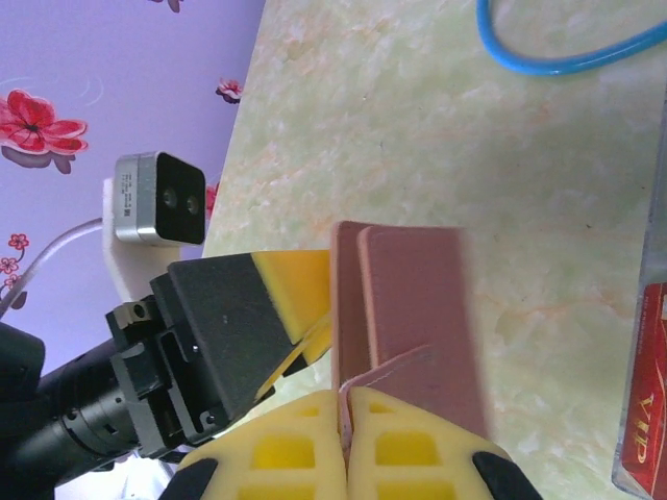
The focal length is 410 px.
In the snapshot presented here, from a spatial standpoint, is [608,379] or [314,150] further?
[314,150]

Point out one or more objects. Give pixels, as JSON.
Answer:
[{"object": "card holder", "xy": [412, 302]}]

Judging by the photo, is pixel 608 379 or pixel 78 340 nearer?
pixel 608 379

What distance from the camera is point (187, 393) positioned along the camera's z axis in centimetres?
15.0

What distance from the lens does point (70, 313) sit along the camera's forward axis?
0.55 metres

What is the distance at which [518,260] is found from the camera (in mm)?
246

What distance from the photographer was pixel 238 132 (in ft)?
1.87

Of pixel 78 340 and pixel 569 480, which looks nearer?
pixel 569 480

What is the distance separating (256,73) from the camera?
1.836 ft

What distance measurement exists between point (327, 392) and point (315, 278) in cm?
6.3

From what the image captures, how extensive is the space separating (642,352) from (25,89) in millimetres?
648

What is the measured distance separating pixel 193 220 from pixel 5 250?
43.8 cm

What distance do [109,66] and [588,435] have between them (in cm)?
64.6

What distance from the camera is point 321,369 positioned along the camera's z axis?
1.164ft

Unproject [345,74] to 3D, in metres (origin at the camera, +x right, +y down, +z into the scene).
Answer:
(0.009, -0.178, 0.409)

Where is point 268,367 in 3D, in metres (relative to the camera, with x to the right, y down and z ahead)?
(-0.024, 0.040, 0.140)

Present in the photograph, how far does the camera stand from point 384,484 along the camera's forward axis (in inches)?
2.25

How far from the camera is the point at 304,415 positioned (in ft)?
0.26
